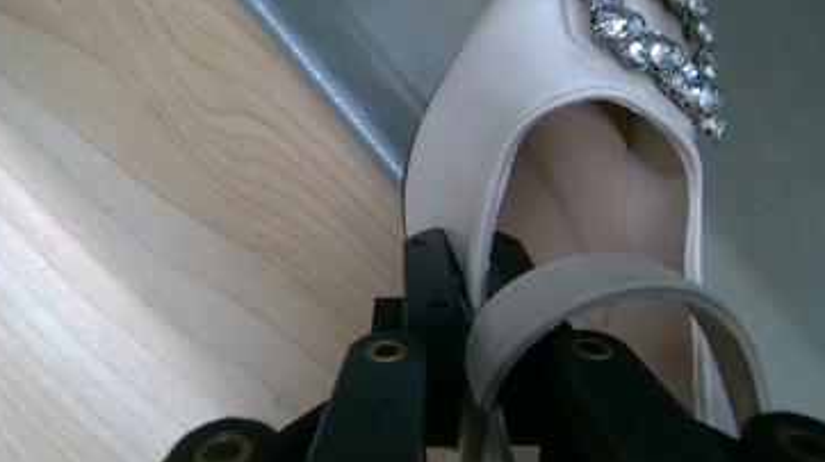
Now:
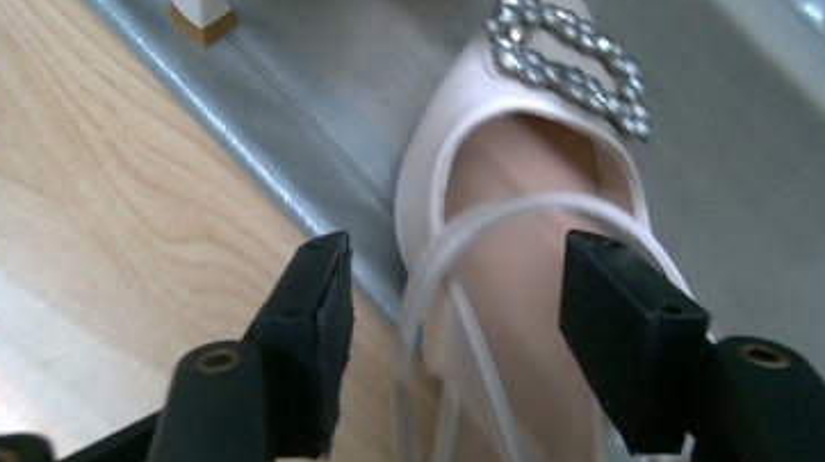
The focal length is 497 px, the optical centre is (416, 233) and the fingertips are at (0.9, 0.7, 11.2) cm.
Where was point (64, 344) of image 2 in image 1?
[124, 194]
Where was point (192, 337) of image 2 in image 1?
[232, 199]
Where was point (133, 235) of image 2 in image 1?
[182, 105]
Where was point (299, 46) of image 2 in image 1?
out of view
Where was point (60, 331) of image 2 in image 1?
[120, 183]
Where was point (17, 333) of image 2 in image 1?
[85, 181]
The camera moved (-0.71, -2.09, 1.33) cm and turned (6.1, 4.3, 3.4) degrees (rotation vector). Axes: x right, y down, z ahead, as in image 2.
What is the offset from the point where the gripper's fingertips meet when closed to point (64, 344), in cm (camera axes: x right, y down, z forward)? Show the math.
Same point in image 1: (124, 194)
Lens distortion: small
Corrected for the turn = (124, 194) rotated by (-6.1, -4.3, -3.4) degrees = (71, 266)
Disparity in y = 266 - 344 = -78 px
Pixels from centre = 266 - 233 = 33 px
Depth = (focal length * move down - pixels from centre * move ahead) / disparity = (497 * (-2.09) - 33 * 1.33) / (-78) = (-1038.73 - 43.89) / (-78) = -1082.62 / (-78) = 13.9 cm
Right of the camera = (x - centre x) * depth / focal length = (64 - 416) * 13.9 / 497 = -9.8 cm
Down from the camera = (y - centre y) * depth / focal length = (344 - 233) * 13.9 / 497 = 3.1 cm
Offset = (right, down, depth) - fingertips = (-9.8, 3.1, 13.9) - (0.9, 0.7, 11.2) = (-10.7, 2.4, 2.7) cm
If I closed now, would that point be between the fingertips? no
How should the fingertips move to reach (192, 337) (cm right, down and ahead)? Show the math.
Same point in image 1: (232, 199)
Lens distortion: small
Corrected for the turn = (232, 199) rotated by (-6.1, -4.3, -3.4) degrees = (188, 264)
Disparity in y = 264 - 337 = -73 px
Pixels from centre = 264 - 233 = 31 px
Depth = (focal length * move down - pixels from centre * move ahead) / disparity = (497 * (-2.09) - 31 * 1.33) / (-73) = (-1038.73 - 41.23) / (-73) = -1079.96 / (-73) = 14.8 cm
Right of the camera = (x - centre x) * depth / focal length = (192 - 416) * 14.8 / 497 = -6.7 cm
Down from the camera = (y - centre y) * depth / focal length = (337 - 233) * 14.8 / 497 = 3.1 cm
Offset = (right, down, depth) - fingertips = (-6.7, 3.1, 14.8) - (0.9, 0.7, 11.2) = (-7.6, 2.4, 3.6) cm
If I closed now, would that point be between the fingertips? no
